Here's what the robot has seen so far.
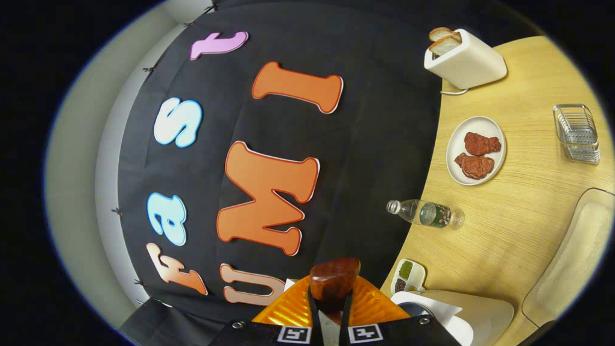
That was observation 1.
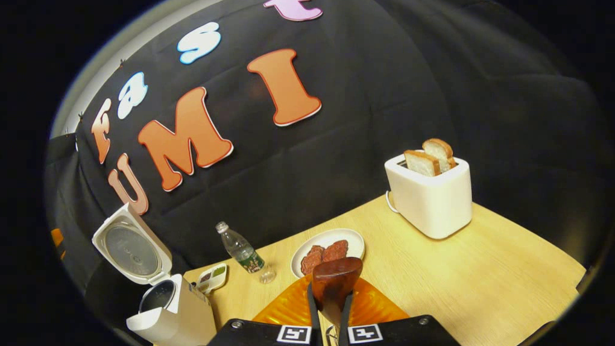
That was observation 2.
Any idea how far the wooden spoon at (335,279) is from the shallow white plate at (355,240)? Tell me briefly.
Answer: They're about 39 centimetres apart.
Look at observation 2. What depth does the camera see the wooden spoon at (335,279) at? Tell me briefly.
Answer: Estimated at 9 centimetres.
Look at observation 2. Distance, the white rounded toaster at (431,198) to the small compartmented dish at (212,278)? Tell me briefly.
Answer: My estimate is 73 centimetres.
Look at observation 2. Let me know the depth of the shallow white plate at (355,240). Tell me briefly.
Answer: The camera is 45 centimetres from the shallow white plate at (355,240).
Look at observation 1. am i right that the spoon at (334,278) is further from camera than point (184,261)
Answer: No.
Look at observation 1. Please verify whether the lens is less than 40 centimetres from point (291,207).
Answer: No.
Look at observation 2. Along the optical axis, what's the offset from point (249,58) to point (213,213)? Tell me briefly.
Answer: Just about 13 centimetres.
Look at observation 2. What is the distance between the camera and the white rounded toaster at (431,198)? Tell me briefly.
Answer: Looks like 28 centimetres.
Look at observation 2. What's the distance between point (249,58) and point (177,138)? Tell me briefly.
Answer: About 40 centimetres.
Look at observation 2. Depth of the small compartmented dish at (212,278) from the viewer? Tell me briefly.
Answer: I'd say 55 centimetres.
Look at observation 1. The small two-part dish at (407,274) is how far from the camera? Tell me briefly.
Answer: 50 centimetres from the camera.
